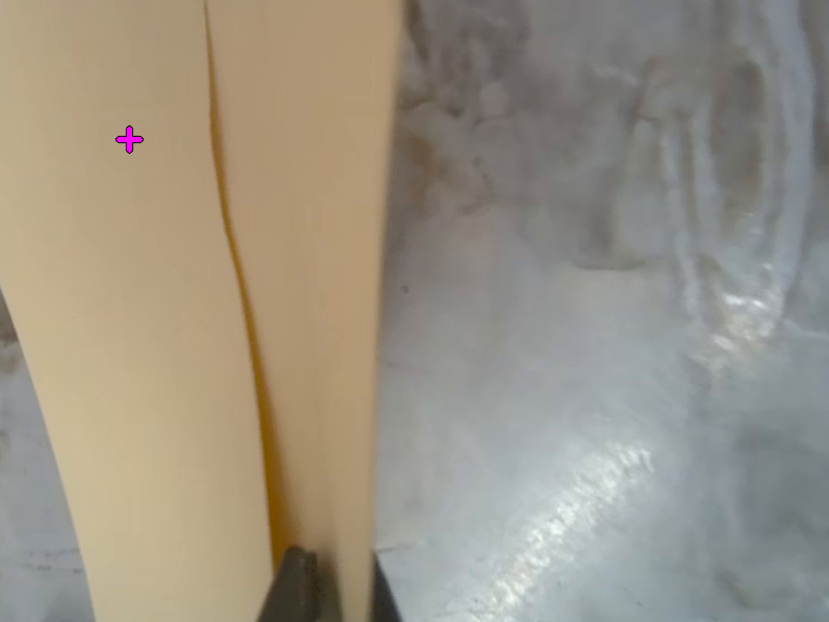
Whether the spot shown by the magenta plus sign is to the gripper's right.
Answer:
No.
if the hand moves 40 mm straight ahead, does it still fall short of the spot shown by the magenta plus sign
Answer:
Yes.
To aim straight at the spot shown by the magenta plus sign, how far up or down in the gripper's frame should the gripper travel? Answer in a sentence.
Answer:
To bring the jaws onto the spot shown by the magenta plus sign vertically in the wrist view, the gripper should travel 47 mm up.
